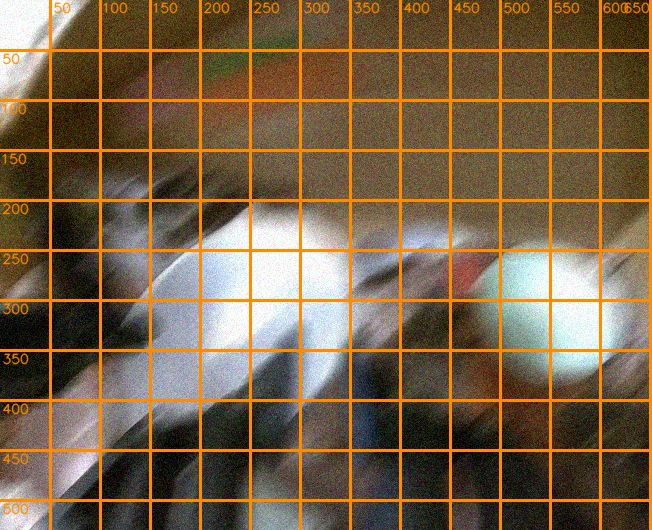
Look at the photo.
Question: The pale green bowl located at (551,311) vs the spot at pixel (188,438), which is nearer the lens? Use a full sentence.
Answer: Of the pale green bowl located at (551,311) and the spot at pixel (188,438), the lower depth value goes to the spot at pixel (188,438).

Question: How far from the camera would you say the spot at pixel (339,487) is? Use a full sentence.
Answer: Measured from the camera, the spot at pixel (339,487) is 16.5 centimeters away.

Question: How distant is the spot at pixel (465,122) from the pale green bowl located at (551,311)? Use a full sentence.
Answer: The pale green bowl located at (551,311) and the spot at pixel (465,122) sit about 21.4 centimeters from each other.

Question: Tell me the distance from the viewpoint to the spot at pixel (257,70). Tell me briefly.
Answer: The depth of the spot at pixel (257,70) is 29.8 centimeters.

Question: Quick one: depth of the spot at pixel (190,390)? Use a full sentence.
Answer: By my estimate, the spot at pixel (190,390) is 13.8 centimeters from the camera.

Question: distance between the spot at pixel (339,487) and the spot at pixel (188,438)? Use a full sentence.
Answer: In the real scene, the spot at pixel (339,487) and the spot at pixel (188,438) are separated by 15.5 centimeters, point to point.

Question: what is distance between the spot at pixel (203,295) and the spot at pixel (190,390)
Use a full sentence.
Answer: The spot at pixel (203,295) and the spot at pixel (190,390) sit about 5.4 centimeters from each other.

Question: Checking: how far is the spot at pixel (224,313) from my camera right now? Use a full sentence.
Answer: The depth at the spot at pixel (224,313) is 16.2 centimeters.

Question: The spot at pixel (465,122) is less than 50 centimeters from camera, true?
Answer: Yes

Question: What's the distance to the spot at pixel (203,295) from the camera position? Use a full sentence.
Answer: In this image, the depth of the spot at pixel (203,295) is roughly 16.0 centimeters.

